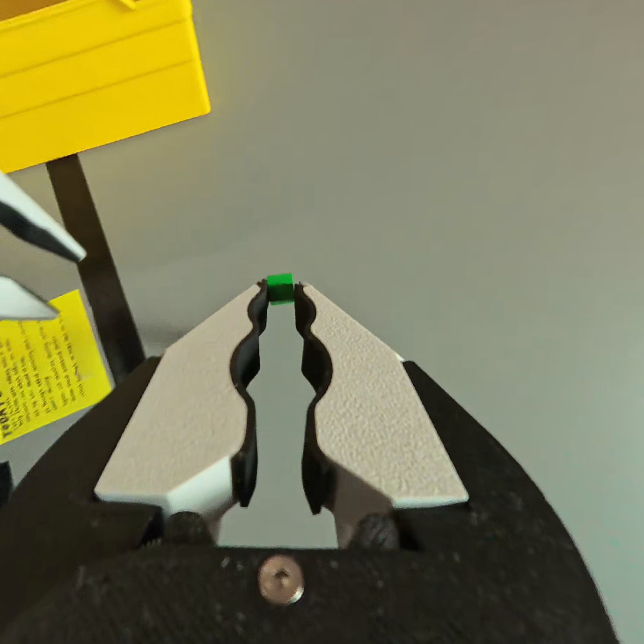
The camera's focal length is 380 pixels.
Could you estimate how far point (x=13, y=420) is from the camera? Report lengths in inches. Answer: 8.6
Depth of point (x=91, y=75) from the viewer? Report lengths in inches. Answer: 7.8
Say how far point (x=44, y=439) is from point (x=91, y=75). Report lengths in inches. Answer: 8.6
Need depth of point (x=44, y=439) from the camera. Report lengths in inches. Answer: 8.6
